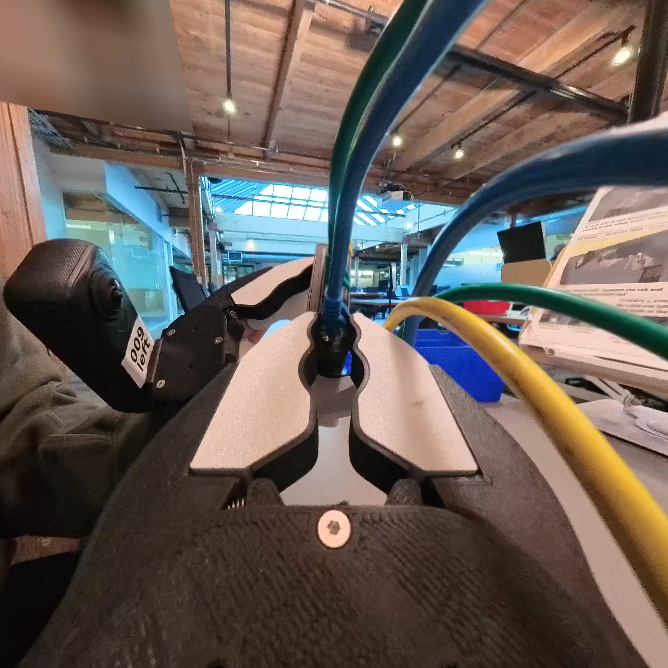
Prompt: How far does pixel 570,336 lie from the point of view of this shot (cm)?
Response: 40.5 cm

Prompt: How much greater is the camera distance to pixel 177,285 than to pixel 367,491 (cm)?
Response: 91.1 cm

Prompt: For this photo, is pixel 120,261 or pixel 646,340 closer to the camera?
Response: Pixel 646,340

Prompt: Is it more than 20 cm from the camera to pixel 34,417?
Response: Yes

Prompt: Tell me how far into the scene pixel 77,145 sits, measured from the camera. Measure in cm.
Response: 400.0 cm

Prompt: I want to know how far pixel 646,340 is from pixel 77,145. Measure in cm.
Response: 605.6 cm

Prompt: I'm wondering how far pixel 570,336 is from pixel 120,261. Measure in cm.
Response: 613.7 cm

